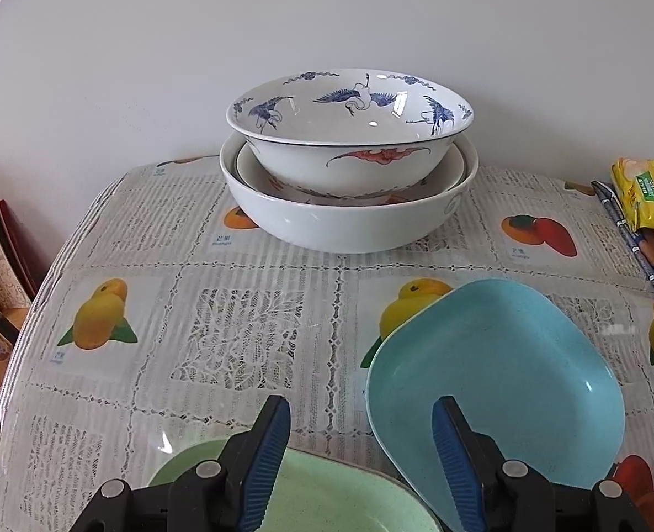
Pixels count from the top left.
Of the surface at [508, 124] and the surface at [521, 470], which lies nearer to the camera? surface at [521, 470]
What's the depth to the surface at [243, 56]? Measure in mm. 304
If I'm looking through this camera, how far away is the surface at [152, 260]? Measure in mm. 262
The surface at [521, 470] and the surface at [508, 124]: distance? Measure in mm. 382
